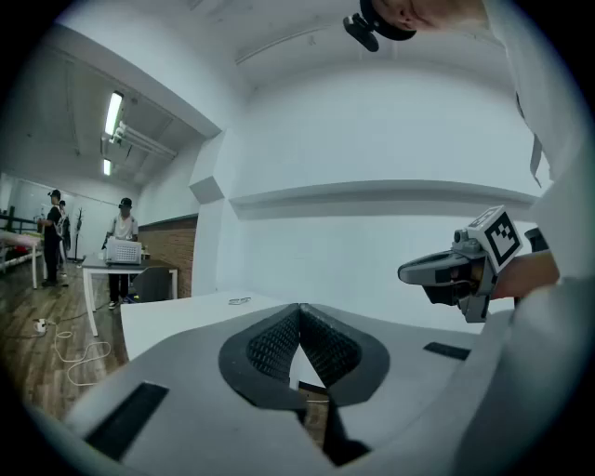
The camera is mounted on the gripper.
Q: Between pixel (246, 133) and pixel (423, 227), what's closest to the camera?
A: pixel (423, 227)
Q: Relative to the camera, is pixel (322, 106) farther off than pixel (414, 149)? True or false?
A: True.
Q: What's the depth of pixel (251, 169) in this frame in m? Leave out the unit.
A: 1.045
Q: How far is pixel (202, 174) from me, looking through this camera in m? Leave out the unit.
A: 1.031
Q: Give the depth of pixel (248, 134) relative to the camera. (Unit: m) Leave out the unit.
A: 1.156
